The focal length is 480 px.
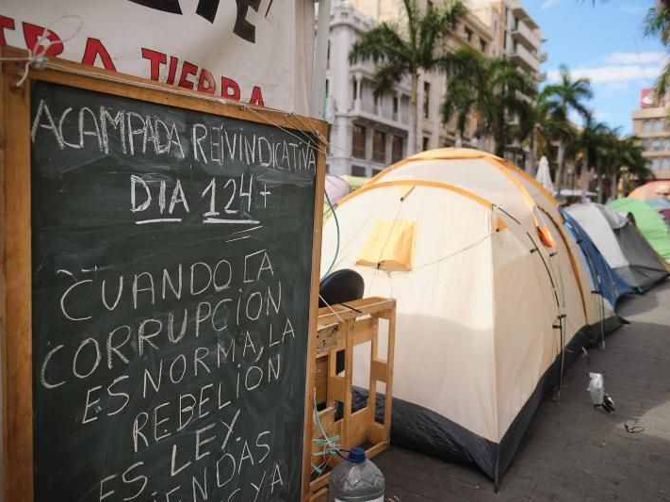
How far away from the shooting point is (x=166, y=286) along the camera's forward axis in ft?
5.46

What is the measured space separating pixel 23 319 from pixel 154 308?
0.41m

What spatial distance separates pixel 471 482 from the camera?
127 inches

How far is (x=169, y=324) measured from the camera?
1.68 meters

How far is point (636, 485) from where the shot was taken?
3.27 meters

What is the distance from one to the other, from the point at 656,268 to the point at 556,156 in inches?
1840

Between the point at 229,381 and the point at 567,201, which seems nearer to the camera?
the point at 229,381

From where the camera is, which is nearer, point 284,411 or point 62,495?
point 62,495

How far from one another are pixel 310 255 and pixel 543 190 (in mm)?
4906

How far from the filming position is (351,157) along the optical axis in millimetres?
29050

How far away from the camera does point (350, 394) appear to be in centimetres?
316

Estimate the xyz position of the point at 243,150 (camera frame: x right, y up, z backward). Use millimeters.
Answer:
(-358, 395, -1863)

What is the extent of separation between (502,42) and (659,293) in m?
42.0

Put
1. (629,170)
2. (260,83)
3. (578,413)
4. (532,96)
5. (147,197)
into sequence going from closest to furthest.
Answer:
(147,197) < (260,83) < (578,413) < (532,96) < (629,170)

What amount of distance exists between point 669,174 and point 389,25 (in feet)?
233

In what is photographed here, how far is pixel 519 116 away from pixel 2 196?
1106 inches

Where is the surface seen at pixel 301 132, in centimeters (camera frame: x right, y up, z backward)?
(-15, 53, -212)

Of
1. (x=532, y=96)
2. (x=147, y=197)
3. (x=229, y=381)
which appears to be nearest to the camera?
(x=147, y=197)

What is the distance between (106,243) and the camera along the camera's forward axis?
4.90 ft

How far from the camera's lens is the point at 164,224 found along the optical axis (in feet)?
5.38

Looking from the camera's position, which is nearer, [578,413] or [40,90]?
[40,90]

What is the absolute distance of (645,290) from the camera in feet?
34.6

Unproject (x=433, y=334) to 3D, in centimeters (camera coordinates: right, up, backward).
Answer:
(78, -66, -378)
